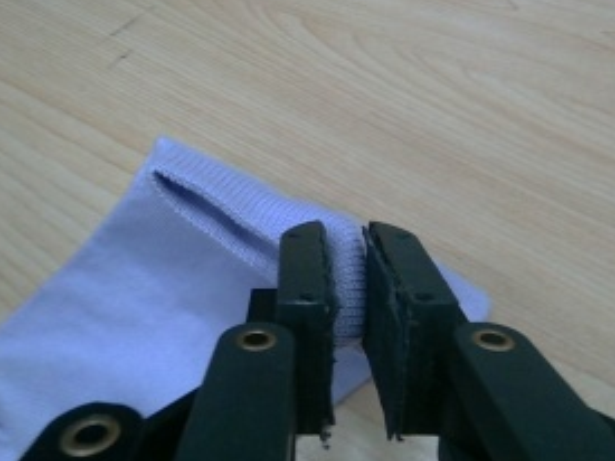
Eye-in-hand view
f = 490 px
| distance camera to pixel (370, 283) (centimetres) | 9 |
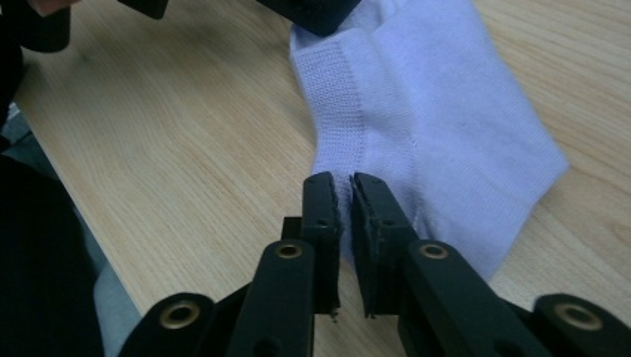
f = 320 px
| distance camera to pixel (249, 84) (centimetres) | 14 |
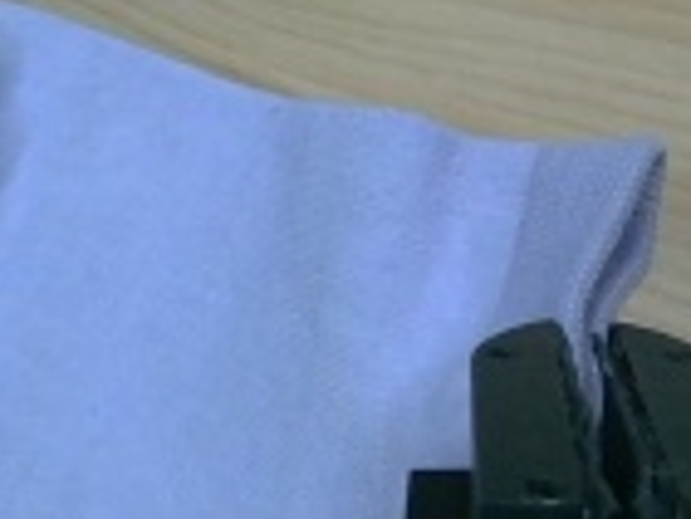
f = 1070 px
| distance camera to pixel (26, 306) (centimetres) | 19 |
